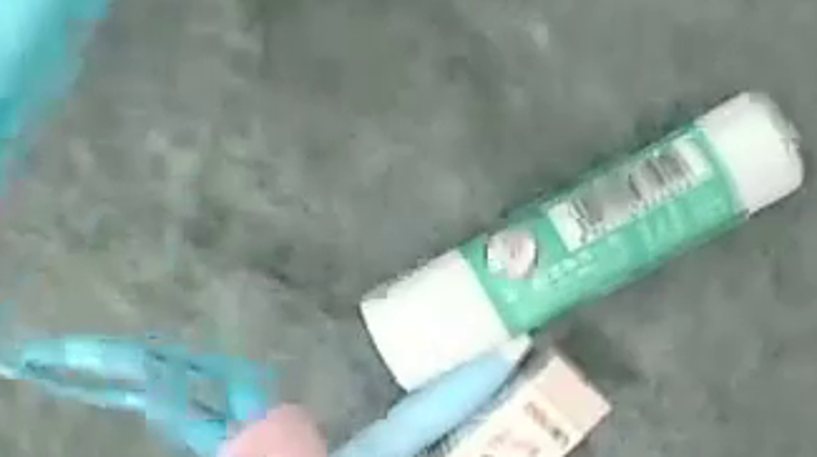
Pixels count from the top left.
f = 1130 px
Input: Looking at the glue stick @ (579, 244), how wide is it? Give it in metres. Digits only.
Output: 0.021
